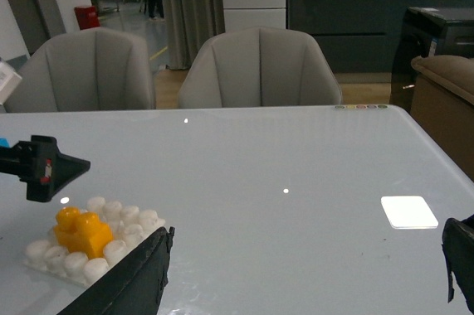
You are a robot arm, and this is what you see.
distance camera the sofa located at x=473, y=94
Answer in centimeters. The sofa sits about 119.4 centimetres away.
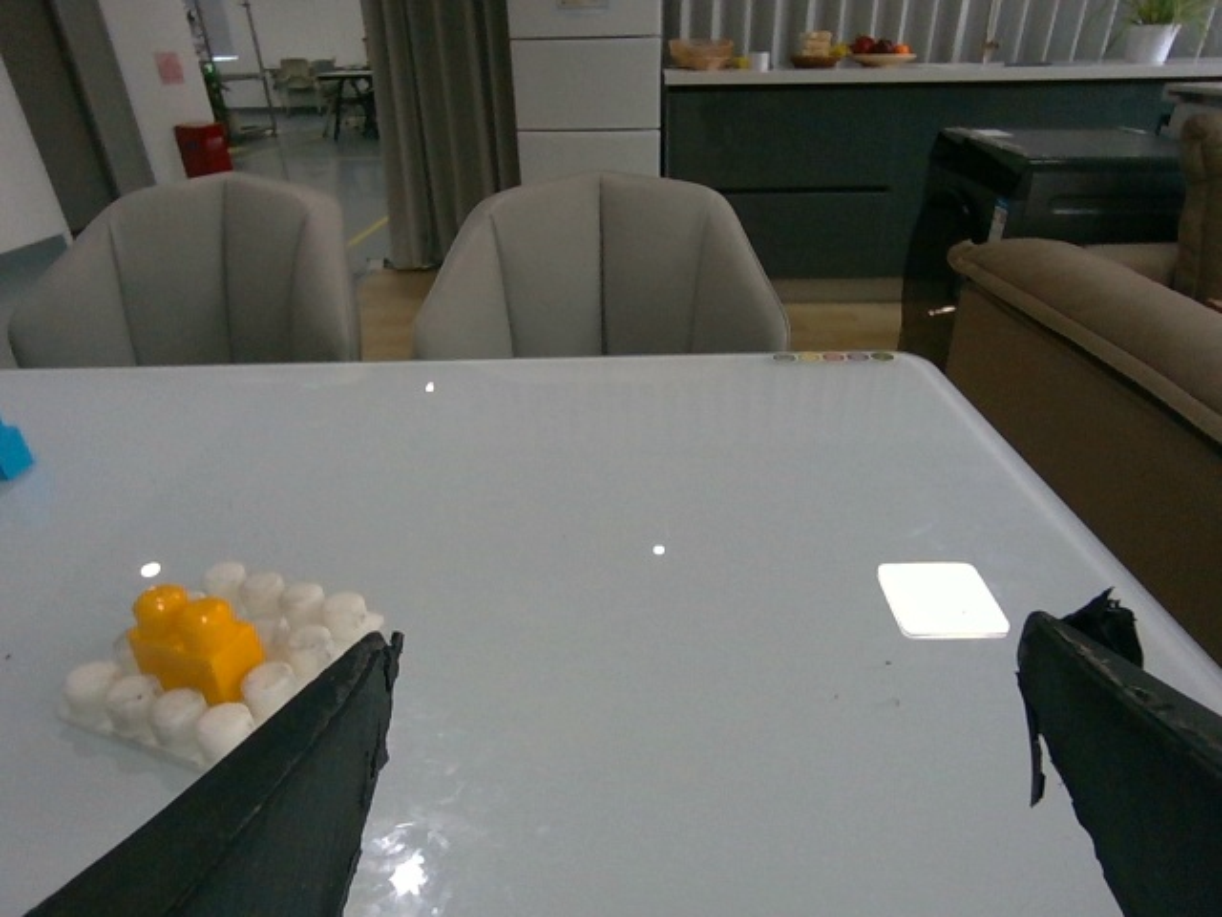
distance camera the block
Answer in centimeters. The block sits about 39.5 centimetres away.
